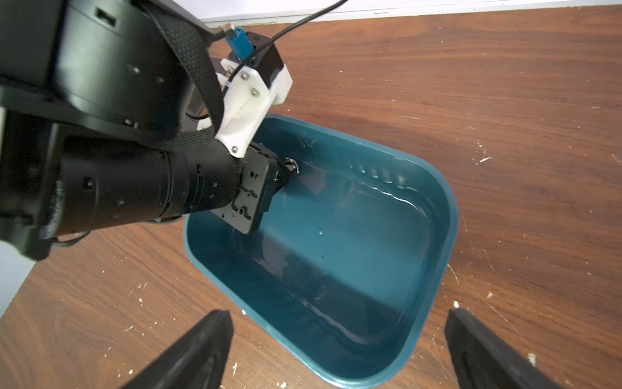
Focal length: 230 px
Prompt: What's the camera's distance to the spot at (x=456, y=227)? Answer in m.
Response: approximately 0.161 m

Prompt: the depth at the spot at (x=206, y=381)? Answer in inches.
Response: approximately 3.2 in

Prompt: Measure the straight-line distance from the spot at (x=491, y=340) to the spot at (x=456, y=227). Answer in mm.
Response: approximately 104 mm

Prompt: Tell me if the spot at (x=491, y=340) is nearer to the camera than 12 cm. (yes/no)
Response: yes

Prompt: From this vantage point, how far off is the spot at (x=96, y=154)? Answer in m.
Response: approximately 0.122 m

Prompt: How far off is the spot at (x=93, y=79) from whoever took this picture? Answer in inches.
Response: approximately 4.1 in

